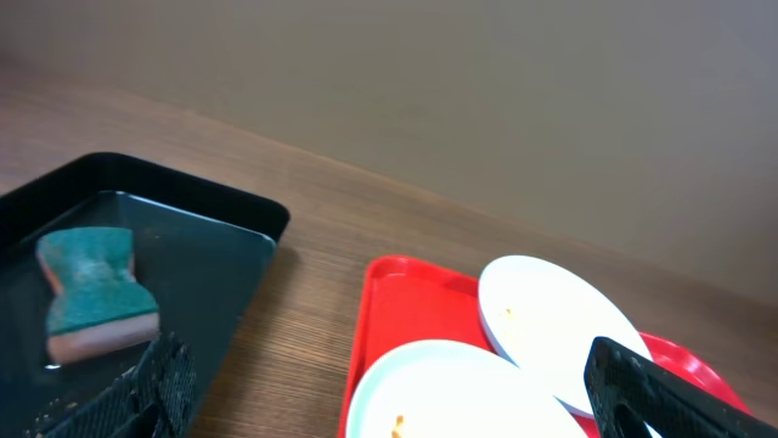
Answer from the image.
Name the horizontal side of the black tray at pixel column 207, row 226, as seen in the picture, where the gripper is.

Right

In a straight line, is the sponge more than 0.093 metres from where the gripper's fingertips are? True or false?

True

Where the clean-looking plate at pixel column 441, row 389 is the reference, is the black tray at pixel column 207, row 226 right or left of it in the photo?

Left

On screen, must the sponge move down or up to reach the black tray at pixel column 207, row 226?

Up

To land on the clean-looking plate at pixel column 441, row 389, should the sponge move up or down on screen?

Down

Measured from the camera, is the black tray at pixel column 207, row 226 closer or farther than the sponge?

Farther

